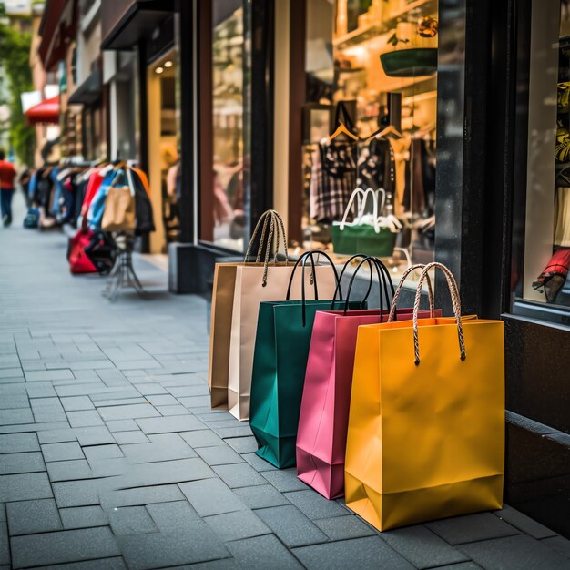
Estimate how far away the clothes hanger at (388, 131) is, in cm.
732.4
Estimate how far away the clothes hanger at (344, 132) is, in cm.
782.4
